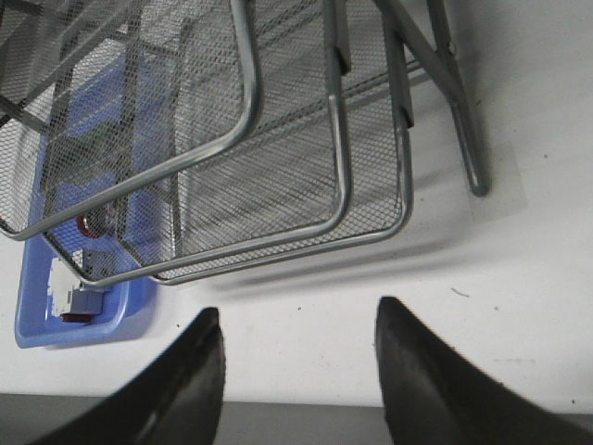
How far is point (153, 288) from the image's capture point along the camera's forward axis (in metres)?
0.457

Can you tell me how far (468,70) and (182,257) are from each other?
8.33 inches

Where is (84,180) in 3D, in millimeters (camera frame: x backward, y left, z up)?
(-273, 124, 19)

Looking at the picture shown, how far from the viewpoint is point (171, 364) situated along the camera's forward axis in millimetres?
84

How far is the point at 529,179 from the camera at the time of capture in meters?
0.251

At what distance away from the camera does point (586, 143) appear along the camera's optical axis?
23.7cm

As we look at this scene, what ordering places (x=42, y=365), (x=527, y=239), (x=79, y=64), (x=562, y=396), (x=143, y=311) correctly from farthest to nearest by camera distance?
1. (x=42, y=365)
2. (x=143, y=311)
3. (x=79, y=64)
4. (x=527, y=239)
5. (x=562, y=396)

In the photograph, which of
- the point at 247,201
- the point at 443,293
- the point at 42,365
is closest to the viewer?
the point at 443,293

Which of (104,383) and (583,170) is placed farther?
(104,383)

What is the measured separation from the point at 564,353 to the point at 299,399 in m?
0.168

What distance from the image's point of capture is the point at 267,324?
349 mm

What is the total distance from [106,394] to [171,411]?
0.460 metres

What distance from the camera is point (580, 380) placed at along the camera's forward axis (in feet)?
0.710

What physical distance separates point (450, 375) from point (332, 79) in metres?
0.135

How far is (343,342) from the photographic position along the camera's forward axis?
0.303 m

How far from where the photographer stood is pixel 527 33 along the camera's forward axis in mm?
270

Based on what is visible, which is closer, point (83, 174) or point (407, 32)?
point (407, 32)

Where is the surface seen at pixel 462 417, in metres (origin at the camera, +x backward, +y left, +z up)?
(-0.065, -0.024, -0.029)

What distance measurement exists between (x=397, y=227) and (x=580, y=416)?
122 millimetres

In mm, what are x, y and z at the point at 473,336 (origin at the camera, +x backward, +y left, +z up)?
(-251, -99, -68)

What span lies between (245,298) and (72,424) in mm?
309

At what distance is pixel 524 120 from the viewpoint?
26.0cm

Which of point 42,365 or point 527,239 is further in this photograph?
point 42,365
